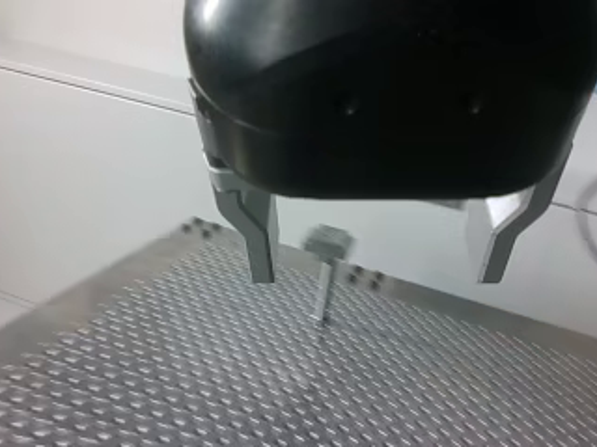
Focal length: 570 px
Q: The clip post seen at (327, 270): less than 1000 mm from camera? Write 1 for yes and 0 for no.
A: 1
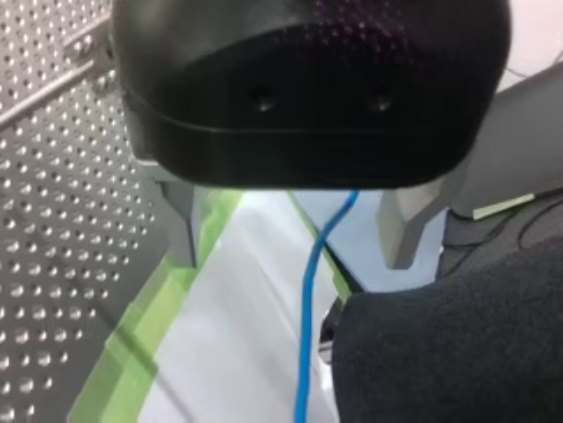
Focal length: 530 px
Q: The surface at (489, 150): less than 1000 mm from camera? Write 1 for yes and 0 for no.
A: 0
